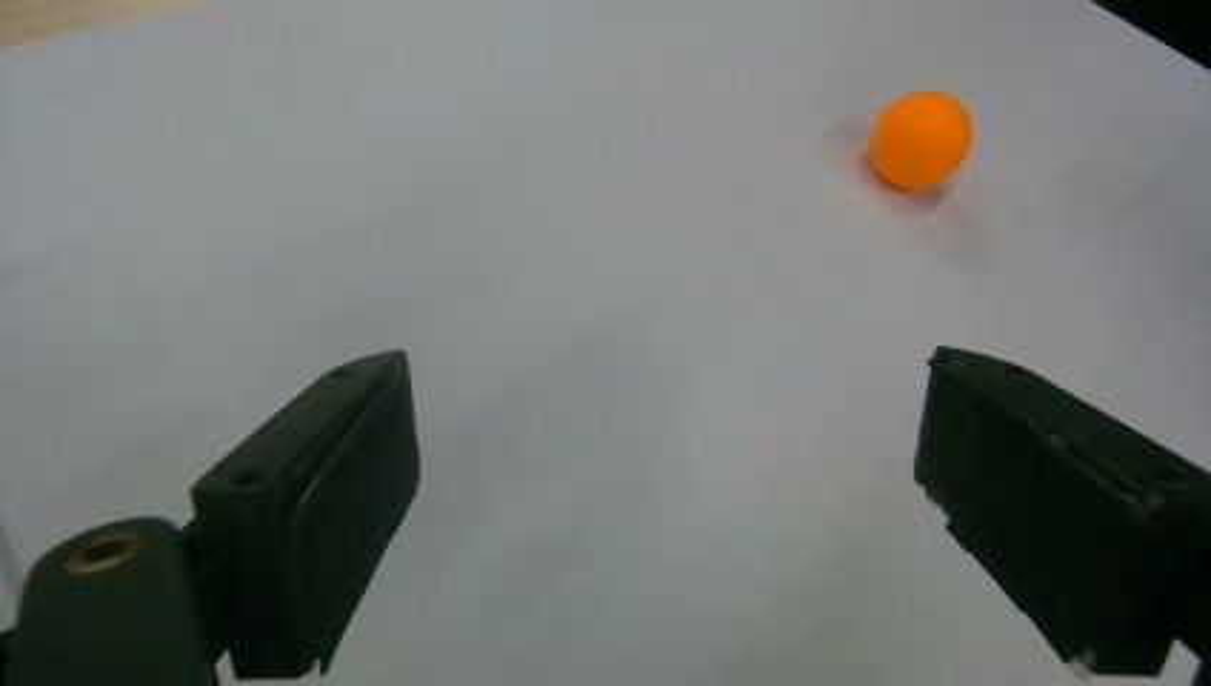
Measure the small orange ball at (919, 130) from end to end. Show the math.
True span: about 4.0 cm
Edge pixels: (919, 90), (919, 190)
Apparent span = 190 - 90 = 100 px
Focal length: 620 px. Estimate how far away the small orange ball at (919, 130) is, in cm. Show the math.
Depth = focal length * true span / apparent span = 620 * 4.0 / 100 = 24.8 cm
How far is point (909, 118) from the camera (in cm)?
25.3
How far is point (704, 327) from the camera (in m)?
0.222
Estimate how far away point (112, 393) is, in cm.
17.8
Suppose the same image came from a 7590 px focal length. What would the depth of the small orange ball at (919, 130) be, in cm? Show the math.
Depth = focal length * true span / apparent span = 7590 * 4.0 / 100 = 303.6 cm
